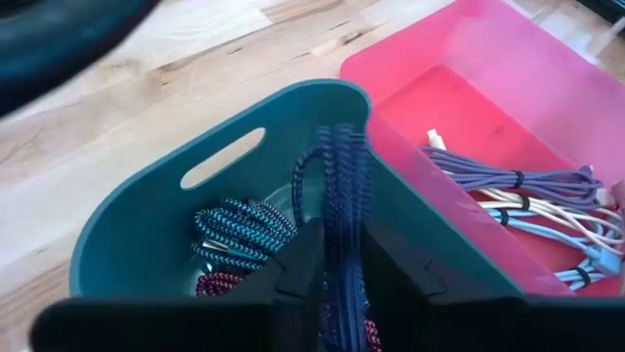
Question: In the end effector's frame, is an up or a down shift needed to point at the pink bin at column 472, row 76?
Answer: Up.

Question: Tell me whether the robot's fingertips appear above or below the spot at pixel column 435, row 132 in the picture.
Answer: Below.

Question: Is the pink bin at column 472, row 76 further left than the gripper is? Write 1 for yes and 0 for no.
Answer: 0

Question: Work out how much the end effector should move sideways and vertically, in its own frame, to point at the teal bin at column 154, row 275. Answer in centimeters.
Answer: Left: 8.6cm / down: 3.8cm.

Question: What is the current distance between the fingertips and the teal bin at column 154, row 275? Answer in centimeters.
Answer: About 9.8cm.

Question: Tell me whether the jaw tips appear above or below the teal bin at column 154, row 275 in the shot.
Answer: Above.

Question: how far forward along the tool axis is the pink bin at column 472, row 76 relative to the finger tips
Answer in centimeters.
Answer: About 22.8cm.

